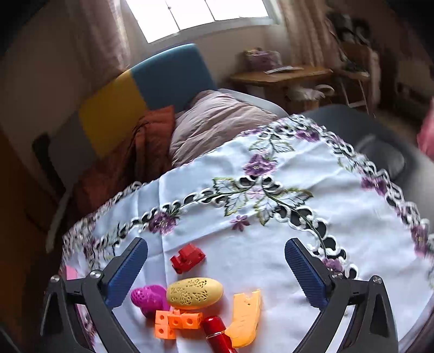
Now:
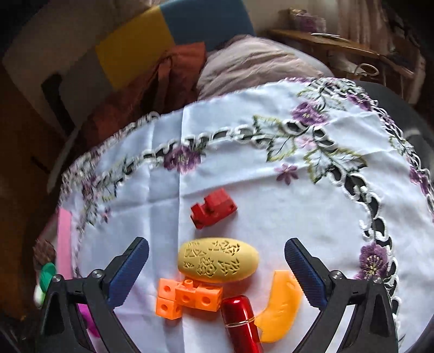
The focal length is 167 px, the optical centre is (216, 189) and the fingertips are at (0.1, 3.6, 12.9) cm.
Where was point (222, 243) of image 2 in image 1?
[194, 281]
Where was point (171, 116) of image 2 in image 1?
[150, 185]
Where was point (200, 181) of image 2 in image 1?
[177, 239]
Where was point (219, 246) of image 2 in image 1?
[193, 283]
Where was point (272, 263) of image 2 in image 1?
[235, 291]
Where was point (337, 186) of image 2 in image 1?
[283, 222]
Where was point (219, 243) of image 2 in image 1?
[192, 281]
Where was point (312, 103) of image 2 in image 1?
[263, 153]
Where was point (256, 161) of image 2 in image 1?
[216, 218]
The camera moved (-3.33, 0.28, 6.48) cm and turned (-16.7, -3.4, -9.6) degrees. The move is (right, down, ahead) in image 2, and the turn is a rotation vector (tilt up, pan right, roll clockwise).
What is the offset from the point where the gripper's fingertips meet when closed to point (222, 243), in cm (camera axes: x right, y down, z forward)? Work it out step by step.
Match in image 1: (194, 281)
Lens distortion: too large to triangulate
Estimated depth ~ 14.0 cm
Right of the camera = (x - centre x) * depth / focal length = (222 - 216) * 14.0 / 167 = 0.5 cm
Down from the camera = (y - centre y) * depth / focal length = (243 - 189) * 14.0 / 167 = 4.5 cm
Offset = (right, down, depth) - fingertips = (0.5, 4.5, 14.0) - (0.1, 3.6, 12.9) = (0.4, 0.9, 1.1) cm
Is that point where the fingertips would close? maybe
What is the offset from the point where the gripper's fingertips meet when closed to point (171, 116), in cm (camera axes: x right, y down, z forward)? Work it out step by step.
Match in image 1: (150, 185)
Lens distortion: small
Corrected for the turn = (150, 185) rotated by (16.7, 3.4, 9.6) degrees = (163, 124)
Disparity in x = 163 - 171 = -8 px, too small to triangulate
Estimated depth ~ 29.8 cm
Right of the camera ~ -8.8 cm
Down from the camera ~ -14.5 cm
Offset = (right, down, depth) - fingertips = (-8.8, -14.5, 29.8) - (0.1, 3.6, 12.9) = (-8.9, -18.1, 16.9) cm
Is that point where the fingertips would close? no
